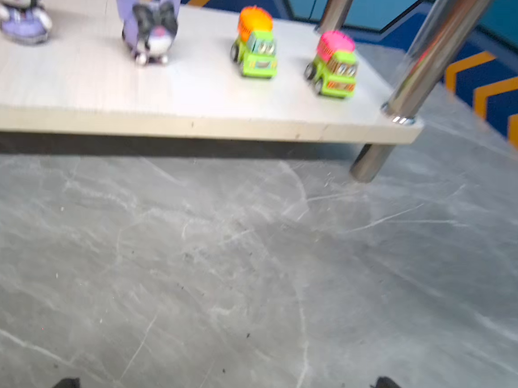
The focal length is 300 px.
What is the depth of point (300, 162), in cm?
30.6
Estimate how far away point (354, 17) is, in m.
0.583
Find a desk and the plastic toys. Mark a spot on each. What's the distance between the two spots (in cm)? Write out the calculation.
Desk: pixel (226, 263), depth ≈ 21.7 cm
Plastic toys: pixel (255, 50), depth ≈ 23.7 cm
Difference across the image ≈ 15.6 cm
Depth difference = 23.7 - 21.7 = 2.0 cm
Straight-line distance = √(difference across the image² + depth difference²) = √(15.6² + 2.0²) = 15.7 cm
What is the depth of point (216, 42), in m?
0.282
